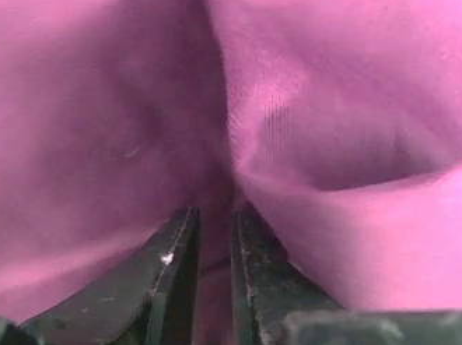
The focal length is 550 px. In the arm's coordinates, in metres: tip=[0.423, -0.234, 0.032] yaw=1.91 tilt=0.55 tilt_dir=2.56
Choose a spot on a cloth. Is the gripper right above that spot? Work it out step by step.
Cloth: pixel (391, 31)
Going straight down, the gripper lands at: (209, 212)
Error right in the picture ≈ 0.052 m
Error up in the picture ≈ 0.044 m
Picture right, in the arm's axes = (cos(yaw), sin(yaw)) = (cos(1.91), sin(1.91)) = (-0.333, 0.943)
Picture up, in the arm's axes = (-sin(yaw), cos(yaw)) = (-0.943, -0.333)
Move = error right · picture right + error up · picture up = 0.052 · (-0.333, 0.943) + 0.044 · (-0.943, -0.333) = (-0.059, 0.034) m
Target = tip + move = (0.423, -0.234) + (-0.059, 0.034) = (0.364, -0.200) m
Distance to move = √((-0.059)² + 0.034²) = 0.068 m
Lined up (within 0.02 m)? 0.068 ≥ 0.02, so no
